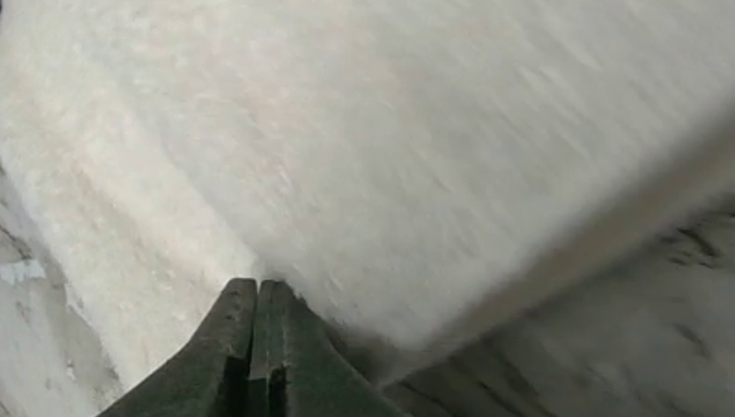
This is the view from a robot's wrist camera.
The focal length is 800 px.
pixel (41, 275) distance from lens: 0.233 m
pixel (530, 297) distance from lens: 0.118 m
pixel (45, 414) distance from lens: 0.259 m
pixel (421, 219) distance from lens: 0.121 m
pixel (137, 336) distance from lens: 0.190 m
pixel (76, 186) distance from lens: 0.190 m
